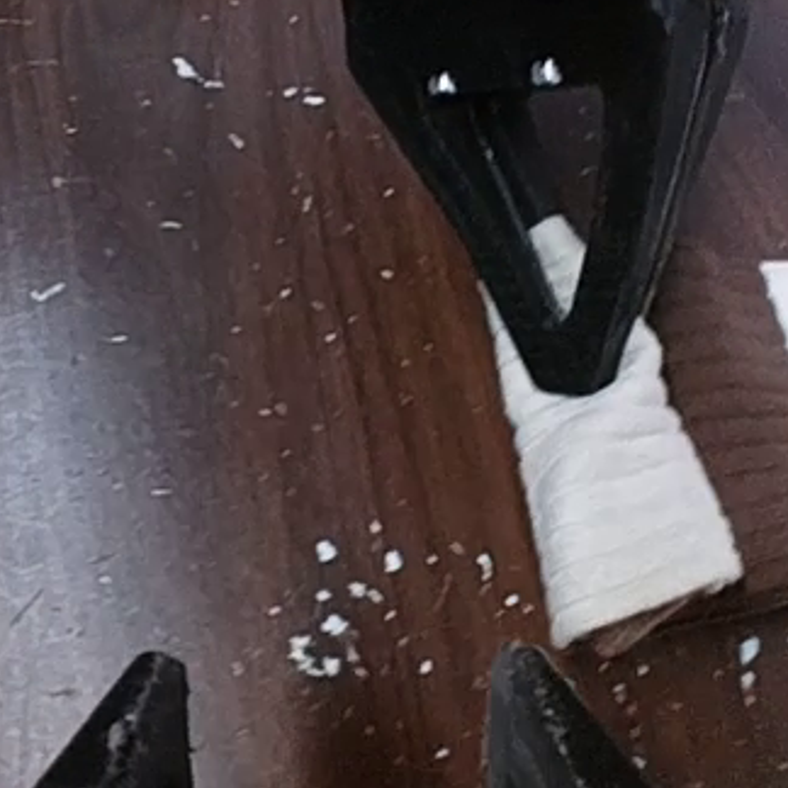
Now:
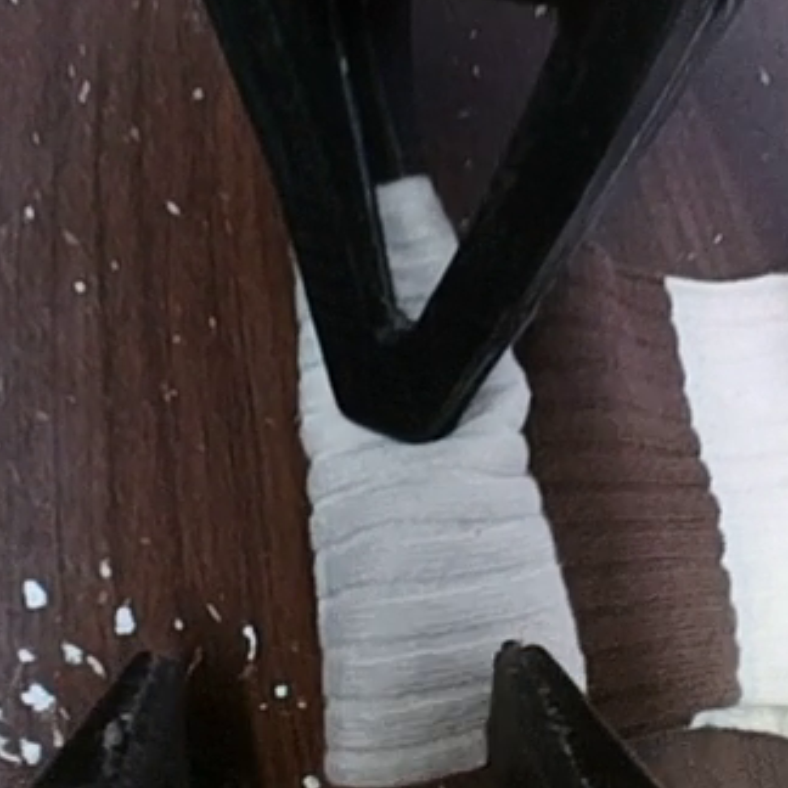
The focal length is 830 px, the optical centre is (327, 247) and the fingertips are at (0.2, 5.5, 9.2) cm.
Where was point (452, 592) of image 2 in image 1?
[627, 489]
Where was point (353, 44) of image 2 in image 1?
[492, 139]
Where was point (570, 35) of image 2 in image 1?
[611, 102]
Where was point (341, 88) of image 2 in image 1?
[491, 169]
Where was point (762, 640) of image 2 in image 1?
out of view
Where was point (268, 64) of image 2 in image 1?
[441, 164]
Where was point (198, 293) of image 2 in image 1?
[414, 329]
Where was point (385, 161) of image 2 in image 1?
[531, 211]
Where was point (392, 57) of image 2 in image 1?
[522, 140]
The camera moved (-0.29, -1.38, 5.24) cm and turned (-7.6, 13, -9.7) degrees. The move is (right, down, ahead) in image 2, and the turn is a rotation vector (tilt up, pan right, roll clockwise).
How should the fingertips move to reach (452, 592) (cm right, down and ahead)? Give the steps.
In image 1: (627, 489)
Lens distortion: significant, but it mostly cancels in the depth
Corrected for the turn = (627, 489) rotated by (7.6, -13, 9.7) degrees = (390, 393)
Shift in y = 393 - 592 = -199 px
Pixels from centre = 393 - 247 = 146 px
Depth = (focal length * move down - pixels from centre * move ahead) / shift = (830 * (-1.38) - 146 * 5.24) / (-199) = (-1145.4 - 765.04) / (-199) = -1910.44 / (-199) = 9.6 cm
Right of the camera ~ 1.6 cm
Down from the camera ~ 4.3 cm
Offset = (right, down, depth) - fingertips = (1.6, 4.3, 9.6) - (0.2, 5.5, 9.2) = (1.4, -1.2, 0.4) cm
Would the fingertips close on that exact spot? maybe
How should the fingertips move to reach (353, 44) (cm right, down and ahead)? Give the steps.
In image 1: (492, 139)
Lens distortion: too large to triangulate
Depth by eye ~ 9.9 cm
Right of the camera = (x - centre x) * depth / focal length = (353 - 327) * 9.9 / 830 = 0.3 cm
Down from the camera = (y - centre y) * depth / focal length = (44 - 247) * 9.9 / 830 = -2.4 cm
Offset = (right, down, depth) - fingertips = (0.3, -2.4, 9.9) - (0.2, 5.5, 9.2) = (0.1, -7.9, 0.7) cm
Would the fingertips close on that exact spot? no
